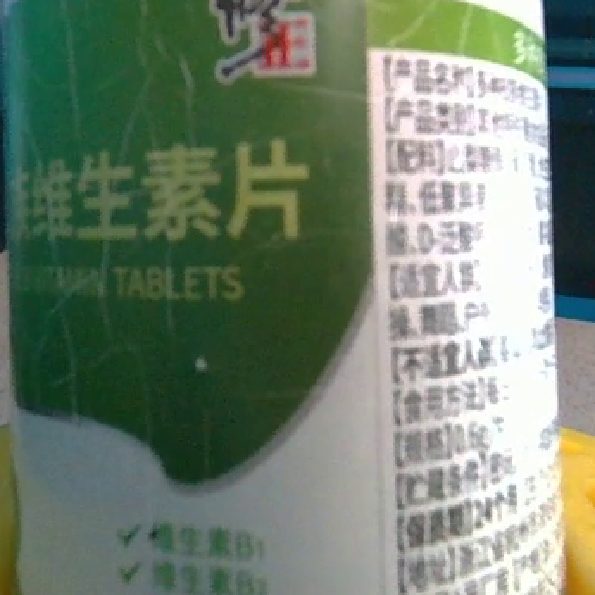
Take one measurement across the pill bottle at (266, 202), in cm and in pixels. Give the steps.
Real span ≈ 4.6 cm
Edge pixels: (8, 210), (550, 195)
Span in the image = sqrt((550 - 8)^2 + (210 - 195)^2) = 542 px
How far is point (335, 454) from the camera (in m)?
0.046
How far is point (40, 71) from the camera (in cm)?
5.3
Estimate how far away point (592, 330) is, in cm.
58.3
